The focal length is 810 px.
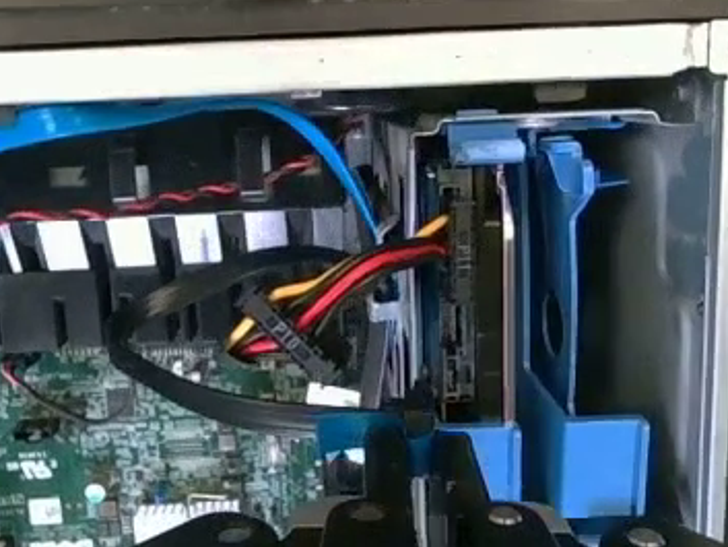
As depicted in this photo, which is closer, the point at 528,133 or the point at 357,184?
the point at 528,133

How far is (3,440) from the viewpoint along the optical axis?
34.0cm

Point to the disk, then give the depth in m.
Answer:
[475,314], 0.200 m

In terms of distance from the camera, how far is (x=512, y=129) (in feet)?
0.61

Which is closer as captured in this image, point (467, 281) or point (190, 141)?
point (467, 281)

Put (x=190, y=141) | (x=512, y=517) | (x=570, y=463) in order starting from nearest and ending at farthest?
(x=512, y=517) → (x=570, y=463) → (x=190, y=141)

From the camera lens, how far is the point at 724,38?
0.17 metres

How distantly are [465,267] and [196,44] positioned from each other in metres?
0.08

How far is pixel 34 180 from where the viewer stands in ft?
0.77

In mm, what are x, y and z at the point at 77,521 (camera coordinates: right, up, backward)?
(-123, -106, -351)

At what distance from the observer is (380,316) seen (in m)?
0.26

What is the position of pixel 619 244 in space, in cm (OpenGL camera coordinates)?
(7.6, 0.9, -24.3)

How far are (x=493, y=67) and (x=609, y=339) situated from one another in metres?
0.12

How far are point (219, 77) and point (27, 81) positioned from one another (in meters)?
0.04

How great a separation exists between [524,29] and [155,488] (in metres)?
0.26

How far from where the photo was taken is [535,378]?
23.1 centimetres

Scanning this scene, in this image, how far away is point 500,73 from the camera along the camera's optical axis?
0.17 meters

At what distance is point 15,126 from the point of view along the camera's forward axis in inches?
6.85
